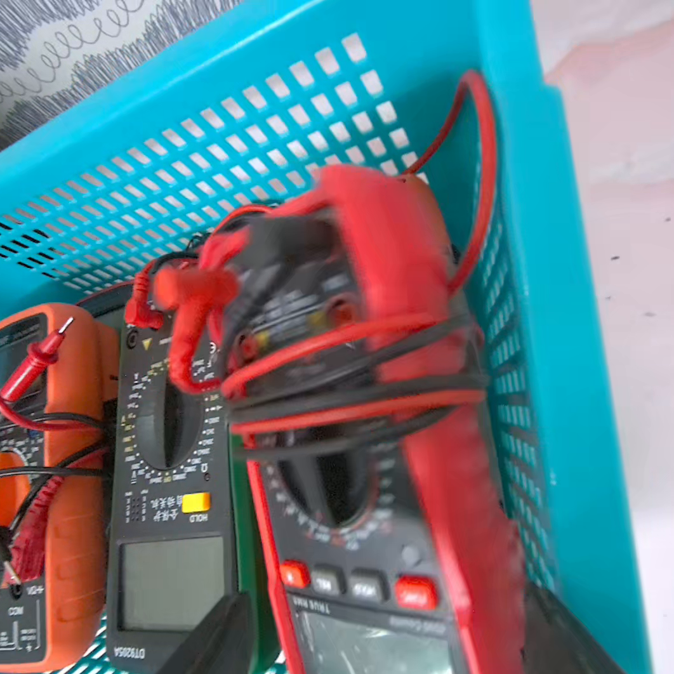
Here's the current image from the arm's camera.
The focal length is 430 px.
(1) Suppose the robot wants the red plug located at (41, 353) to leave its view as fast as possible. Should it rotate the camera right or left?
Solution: Right.
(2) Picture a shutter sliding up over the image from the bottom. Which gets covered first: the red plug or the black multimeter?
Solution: The black multimeter.
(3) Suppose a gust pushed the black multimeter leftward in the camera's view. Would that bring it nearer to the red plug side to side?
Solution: Yes.
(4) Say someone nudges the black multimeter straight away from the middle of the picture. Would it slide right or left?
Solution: Left.
